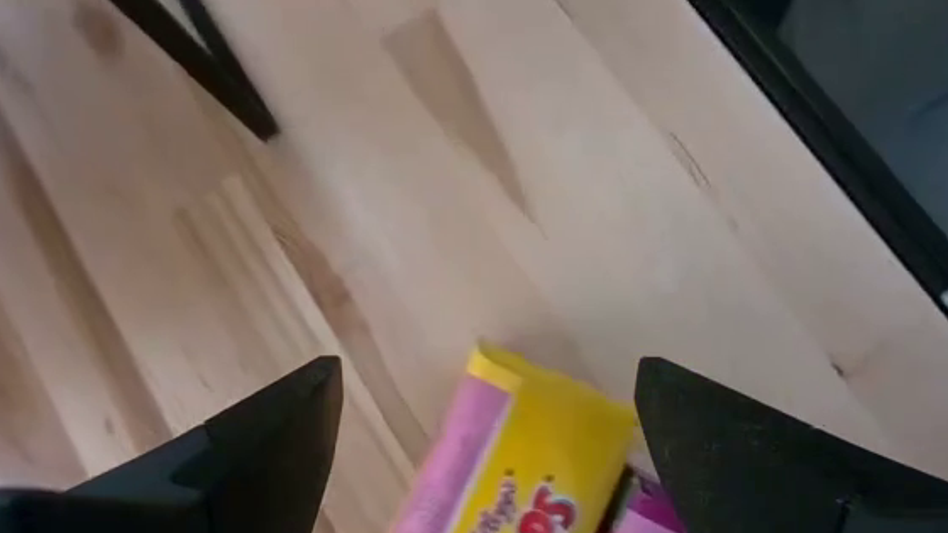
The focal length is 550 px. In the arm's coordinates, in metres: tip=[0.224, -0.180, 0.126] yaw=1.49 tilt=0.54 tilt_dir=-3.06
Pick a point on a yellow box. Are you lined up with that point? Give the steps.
Yellow box: at (515, 472)
Spot straight below the gripper: (498, 386)
Offset right in the picture ≈ 0.003 m
Offset up in the picture ≈ -0.019 m
Picture right, in the arm's axes = (cos(yaw), sin(yaw)) = (cos(1.49), sin(1.49)) = (0.081, 0.997)
Picture up, in the arm's axes = (-sin(yaw), cos(yaw)) = (-0.997, 0.081)
Move = offset right × picture right + offset up × picture up = 0.003 × (0.081, 0.997) + (-0.019) × (-0.997, 0.081) = (0.019, 0.001) m
New position = tip + move = (0.224, -0.180) + (0.019, 0.001) = (0.243, -0.179) m
Length of the move = √(0.019² + 0.001²) = 0.019 m
Lined up (within 0.02 m)? 0.019 < 0.02, so yes
